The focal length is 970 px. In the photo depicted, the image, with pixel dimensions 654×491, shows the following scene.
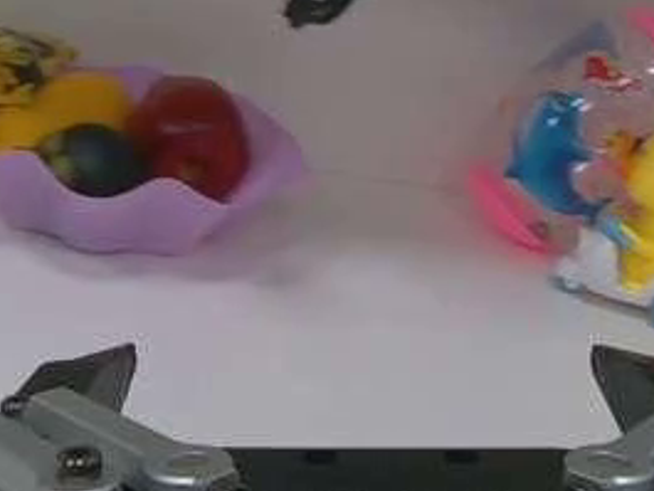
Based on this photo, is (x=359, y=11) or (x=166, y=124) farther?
(x=359, y=11)

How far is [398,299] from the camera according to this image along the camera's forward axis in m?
0.553

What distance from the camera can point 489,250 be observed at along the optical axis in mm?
648

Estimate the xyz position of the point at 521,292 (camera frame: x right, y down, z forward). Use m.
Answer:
(0.120, 0.028, 0.602)

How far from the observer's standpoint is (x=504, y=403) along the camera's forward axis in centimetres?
48.0

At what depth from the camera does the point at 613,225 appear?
1.938 feet

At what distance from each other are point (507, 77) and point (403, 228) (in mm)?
150

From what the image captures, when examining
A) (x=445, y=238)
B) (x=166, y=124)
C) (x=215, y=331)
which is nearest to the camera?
(x=215, y=331)

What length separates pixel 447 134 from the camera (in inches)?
28.28

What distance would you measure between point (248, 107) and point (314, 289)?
0.470 ft

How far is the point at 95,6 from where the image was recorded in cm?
63.0

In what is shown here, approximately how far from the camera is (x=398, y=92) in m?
0.696

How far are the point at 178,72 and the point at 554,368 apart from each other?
0.320m

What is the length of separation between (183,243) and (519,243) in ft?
0.820

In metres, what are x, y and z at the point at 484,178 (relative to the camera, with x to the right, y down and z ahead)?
(0.110, -0.047, 0.673)

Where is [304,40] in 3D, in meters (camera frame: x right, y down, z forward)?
(-0.016, -0.144, 0.667)

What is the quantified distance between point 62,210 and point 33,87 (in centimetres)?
9.6

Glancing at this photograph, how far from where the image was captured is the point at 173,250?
0.527 m

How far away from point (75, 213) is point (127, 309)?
5.5 cm

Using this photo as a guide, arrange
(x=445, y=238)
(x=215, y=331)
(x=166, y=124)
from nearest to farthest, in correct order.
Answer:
1. (x=215, y=331)
2. (x=166, y=124)
3. (x=445, y=238)

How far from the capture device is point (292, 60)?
671 millimetres

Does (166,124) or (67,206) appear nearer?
(67,206)

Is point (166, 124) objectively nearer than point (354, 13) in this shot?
Yes
